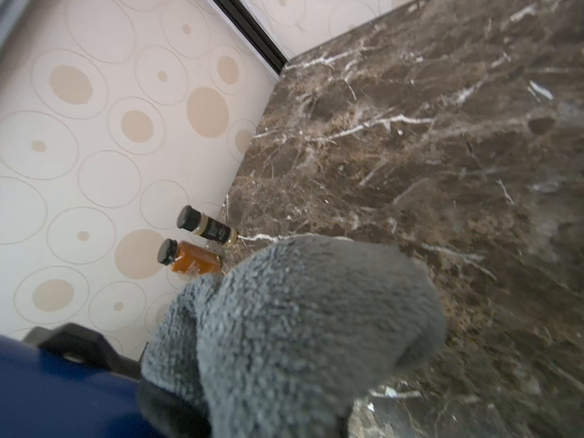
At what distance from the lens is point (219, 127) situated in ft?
1.917

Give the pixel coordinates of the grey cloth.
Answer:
[302, 322]

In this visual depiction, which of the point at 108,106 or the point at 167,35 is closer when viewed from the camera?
the point at 108,106

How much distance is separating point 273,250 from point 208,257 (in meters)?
0.407

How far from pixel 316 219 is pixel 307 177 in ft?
0.255

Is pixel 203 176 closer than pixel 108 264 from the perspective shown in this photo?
No

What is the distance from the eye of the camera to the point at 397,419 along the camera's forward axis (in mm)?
213

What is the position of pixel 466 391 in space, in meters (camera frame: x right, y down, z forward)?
(0.130, 0.120, 0.194)

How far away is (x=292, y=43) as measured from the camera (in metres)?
0.591

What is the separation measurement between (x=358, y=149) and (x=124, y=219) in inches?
18.27

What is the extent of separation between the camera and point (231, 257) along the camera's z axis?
454mm

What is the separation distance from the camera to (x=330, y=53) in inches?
19.25

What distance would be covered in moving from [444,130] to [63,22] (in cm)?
59.5

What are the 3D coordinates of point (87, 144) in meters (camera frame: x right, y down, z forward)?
(-0.376, -0.128, 0.419)

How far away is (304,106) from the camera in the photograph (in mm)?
478

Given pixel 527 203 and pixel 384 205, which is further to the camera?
pixel 384 205

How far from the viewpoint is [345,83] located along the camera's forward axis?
16.72 inches

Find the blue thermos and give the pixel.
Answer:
(18, 379)

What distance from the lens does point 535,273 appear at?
0.195 m
